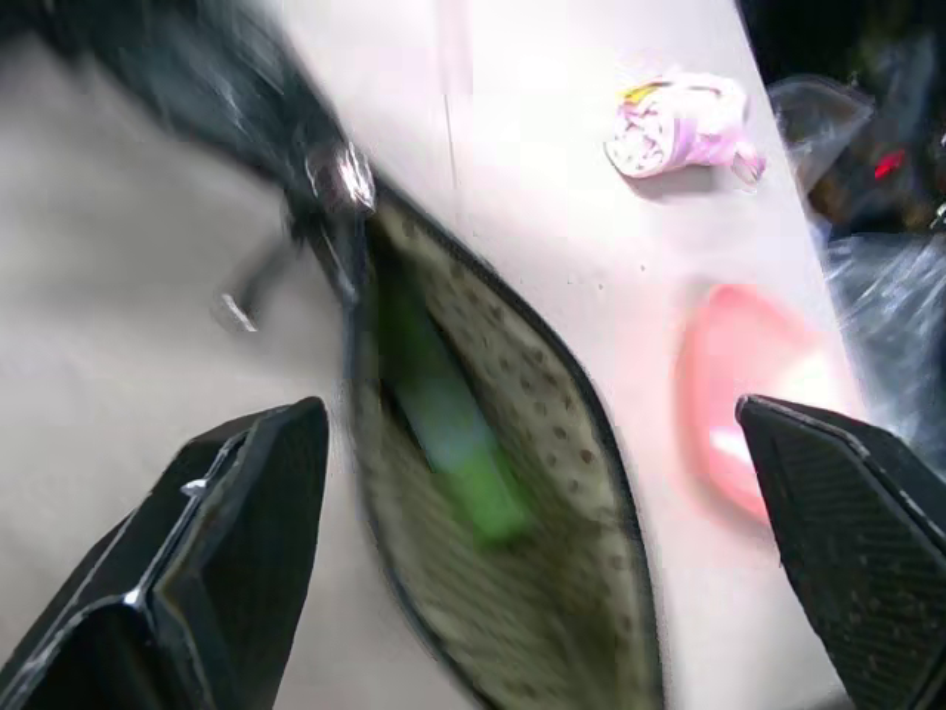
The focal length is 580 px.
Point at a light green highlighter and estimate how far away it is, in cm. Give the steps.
Position in the image: (429, 385)
Edge pixels: (410, 423), (470, 391)
Size in the image = sqrt((470 - 410)**2 + (423 - 391)**2) = 68 px
Physical size ~ 2.6 cm
Depth = focal length * physical size / size in the image = 580 * 2.6 / 68 = 22.2 cm
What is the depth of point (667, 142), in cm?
36.2
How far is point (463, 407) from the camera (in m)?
0.22
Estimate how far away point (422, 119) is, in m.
0.31
